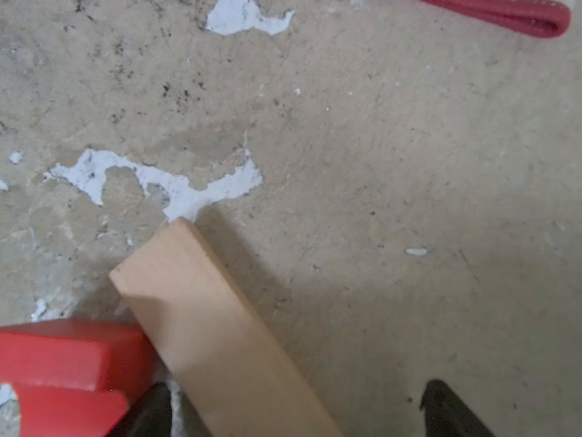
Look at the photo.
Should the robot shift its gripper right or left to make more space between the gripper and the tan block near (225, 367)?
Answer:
right
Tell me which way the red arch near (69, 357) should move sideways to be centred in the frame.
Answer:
right
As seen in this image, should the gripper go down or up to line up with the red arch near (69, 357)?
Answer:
up
